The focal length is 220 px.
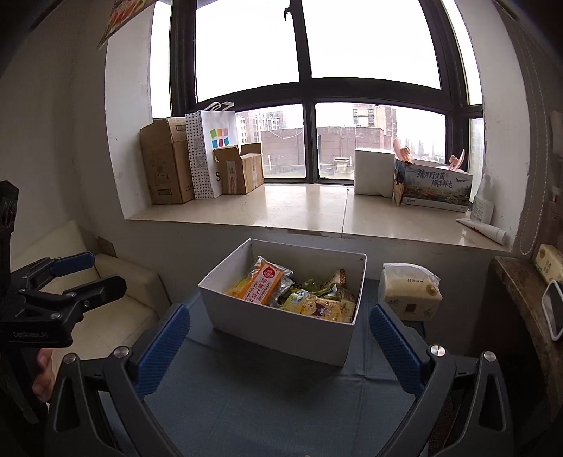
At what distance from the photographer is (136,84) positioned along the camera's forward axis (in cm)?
66.3

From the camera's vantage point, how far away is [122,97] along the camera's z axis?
62.1cm

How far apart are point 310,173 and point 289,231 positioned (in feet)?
1.865

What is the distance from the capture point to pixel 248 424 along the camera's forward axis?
0.808 feet

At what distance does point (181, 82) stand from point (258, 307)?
133.4 centimetres

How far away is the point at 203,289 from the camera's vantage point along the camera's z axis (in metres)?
0.381

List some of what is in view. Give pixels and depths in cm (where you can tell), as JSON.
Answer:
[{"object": "tissue pack", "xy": [410, 292], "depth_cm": 37.2}, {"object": "shelf", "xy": [528, 299]}, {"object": "orange packet", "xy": [264, 283], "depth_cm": 44.4}]

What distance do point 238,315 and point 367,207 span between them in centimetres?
54.0

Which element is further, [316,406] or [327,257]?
[327,257]

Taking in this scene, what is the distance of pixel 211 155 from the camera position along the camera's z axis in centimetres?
85.4

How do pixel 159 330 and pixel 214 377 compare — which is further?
pixel 214 377

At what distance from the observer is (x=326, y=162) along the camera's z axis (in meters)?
0.998

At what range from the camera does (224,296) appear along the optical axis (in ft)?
1.182

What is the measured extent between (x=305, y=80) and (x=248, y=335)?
104.7cm

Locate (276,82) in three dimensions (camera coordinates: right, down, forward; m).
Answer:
(-0.005, -0.810, 0.867)

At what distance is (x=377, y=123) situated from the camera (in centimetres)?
82.4

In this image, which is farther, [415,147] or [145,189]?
[145,189]

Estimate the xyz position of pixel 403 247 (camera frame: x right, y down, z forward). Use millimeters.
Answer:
(316, 10, 475)
